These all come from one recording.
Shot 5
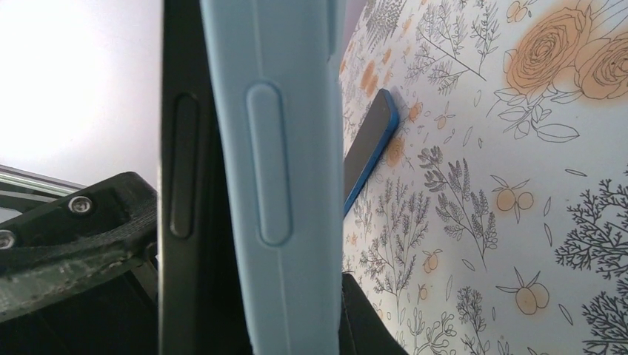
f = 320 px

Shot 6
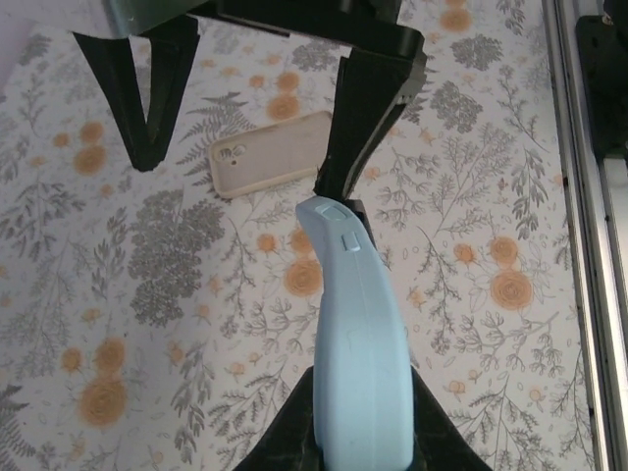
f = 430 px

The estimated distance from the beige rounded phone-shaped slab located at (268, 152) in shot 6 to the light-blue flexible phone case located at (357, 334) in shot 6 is 44 centimetres.
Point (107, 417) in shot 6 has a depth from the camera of 41 centimetres.
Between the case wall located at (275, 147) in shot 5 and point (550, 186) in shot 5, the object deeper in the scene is point (550, 186) in shot 5.
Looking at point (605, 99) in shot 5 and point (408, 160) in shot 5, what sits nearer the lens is point (605, 99) in shot 5.
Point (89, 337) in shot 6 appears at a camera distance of 44 centimetres.
